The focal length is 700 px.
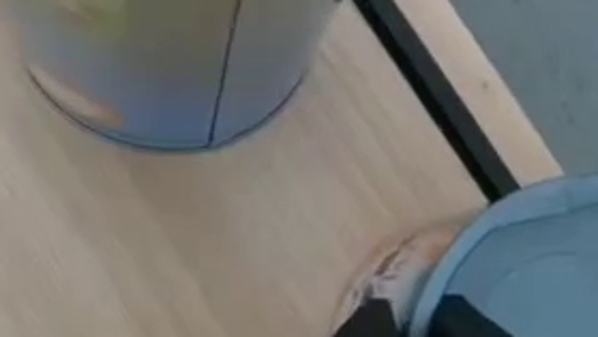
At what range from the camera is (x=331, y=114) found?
15.2 centimetres

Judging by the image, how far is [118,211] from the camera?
0.471 feet

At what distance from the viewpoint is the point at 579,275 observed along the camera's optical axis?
0.356 feet

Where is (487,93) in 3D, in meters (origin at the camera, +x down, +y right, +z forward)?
(-0.018, 0.045, 0.164)

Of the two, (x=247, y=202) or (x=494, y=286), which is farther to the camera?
(x=247, y=202)

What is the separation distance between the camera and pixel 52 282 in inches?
5.49

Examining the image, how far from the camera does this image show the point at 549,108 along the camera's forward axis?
3.463ft

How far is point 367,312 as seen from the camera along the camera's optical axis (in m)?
0.097

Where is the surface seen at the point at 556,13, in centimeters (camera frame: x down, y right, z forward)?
(-24.0, 40.2, 108.4)

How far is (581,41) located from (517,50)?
111 millimetres

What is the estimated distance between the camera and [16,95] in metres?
0.145

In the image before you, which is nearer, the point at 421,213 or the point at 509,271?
the point at 509,271

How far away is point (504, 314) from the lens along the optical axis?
0.107m

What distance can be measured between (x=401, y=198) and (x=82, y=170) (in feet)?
0.217

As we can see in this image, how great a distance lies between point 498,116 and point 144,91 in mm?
89

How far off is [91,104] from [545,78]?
103.2 cm

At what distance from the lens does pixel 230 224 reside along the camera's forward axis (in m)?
0.146

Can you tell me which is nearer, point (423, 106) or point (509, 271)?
point (509, 271)

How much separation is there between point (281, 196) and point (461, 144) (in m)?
0.043

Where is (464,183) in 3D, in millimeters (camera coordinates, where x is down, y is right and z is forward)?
(3, 37, 153)
